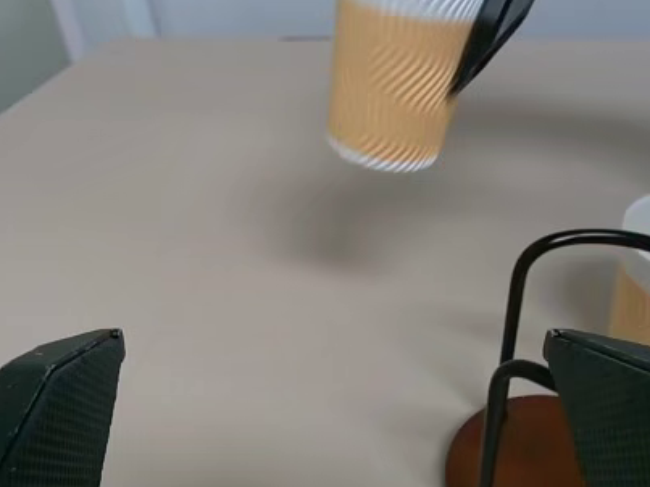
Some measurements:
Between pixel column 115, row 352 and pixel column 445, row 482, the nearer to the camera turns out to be pixel column 115, row 352.
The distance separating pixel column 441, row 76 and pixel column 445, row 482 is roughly 19.3 cm.
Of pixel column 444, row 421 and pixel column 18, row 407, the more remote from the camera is pixel column 444, row 421.
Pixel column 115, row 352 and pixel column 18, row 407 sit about 3.1 cm from each other.
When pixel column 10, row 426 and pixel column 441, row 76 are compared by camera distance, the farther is pixel column 441, row 76.
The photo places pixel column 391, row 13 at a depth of 29.7 cm.
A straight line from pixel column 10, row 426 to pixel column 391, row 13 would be 27.1 cm long.
